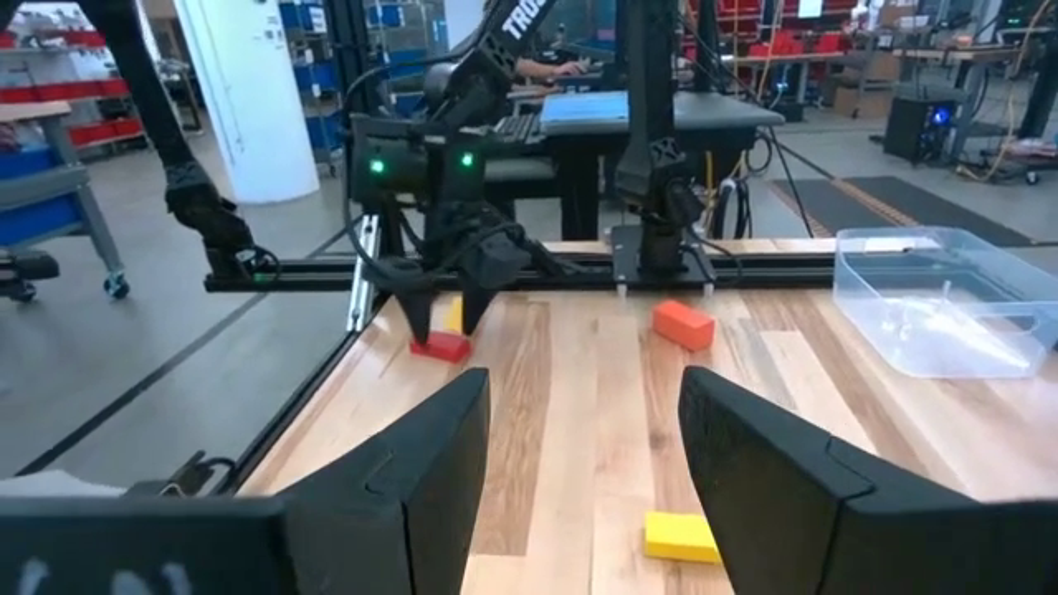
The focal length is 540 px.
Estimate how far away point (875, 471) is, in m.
0.064
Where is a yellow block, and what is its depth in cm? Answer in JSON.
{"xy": [678, 534], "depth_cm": 33.9}
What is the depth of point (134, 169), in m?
5.330
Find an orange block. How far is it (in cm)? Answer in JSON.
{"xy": [685, 324], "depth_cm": 55.5}
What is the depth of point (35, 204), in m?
2.725
